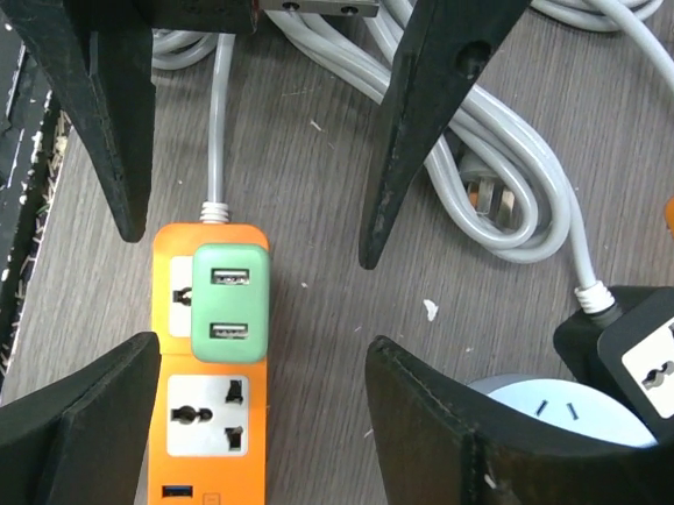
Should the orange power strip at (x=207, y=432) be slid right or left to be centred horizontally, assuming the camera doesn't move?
Right.
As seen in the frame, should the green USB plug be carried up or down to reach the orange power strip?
Down.
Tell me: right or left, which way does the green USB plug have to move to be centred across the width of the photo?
Right.
